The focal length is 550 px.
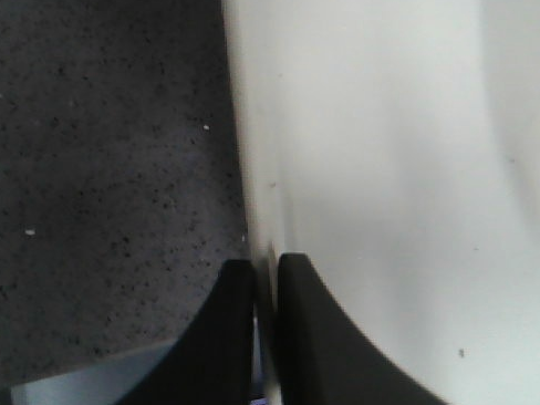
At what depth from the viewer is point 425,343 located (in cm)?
14.7

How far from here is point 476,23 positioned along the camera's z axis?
145 millimetres

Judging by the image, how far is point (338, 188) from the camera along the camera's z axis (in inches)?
5.61

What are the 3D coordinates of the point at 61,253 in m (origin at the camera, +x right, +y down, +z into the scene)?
(-0.086, 0.021, 0.228)

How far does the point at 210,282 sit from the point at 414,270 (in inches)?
4.47

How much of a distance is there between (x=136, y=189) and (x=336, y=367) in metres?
0.171

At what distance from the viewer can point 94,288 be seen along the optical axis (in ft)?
0.751

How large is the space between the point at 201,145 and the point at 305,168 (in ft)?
0.341

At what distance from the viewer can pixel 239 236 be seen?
0.785 feet

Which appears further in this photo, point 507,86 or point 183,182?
point 183,182

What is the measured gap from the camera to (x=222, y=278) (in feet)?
0.345

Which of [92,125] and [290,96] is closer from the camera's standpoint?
[290,96]

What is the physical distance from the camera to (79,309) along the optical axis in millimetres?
228

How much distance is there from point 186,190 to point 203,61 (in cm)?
5.8

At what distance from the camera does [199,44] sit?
239 millimetres

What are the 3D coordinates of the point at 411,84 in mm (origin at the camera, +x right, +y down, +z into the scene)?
(37, -31, 144)

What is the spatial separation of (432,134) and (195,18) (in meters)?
0.138

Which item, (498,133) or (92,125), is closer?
(498,133)

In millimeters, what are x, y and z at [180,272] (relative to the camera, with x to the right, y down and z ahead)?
(-38, 30, 234)

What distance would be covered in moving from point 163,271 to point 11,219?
6.5cm

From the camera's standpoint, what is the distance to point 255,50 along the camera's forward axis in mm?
141
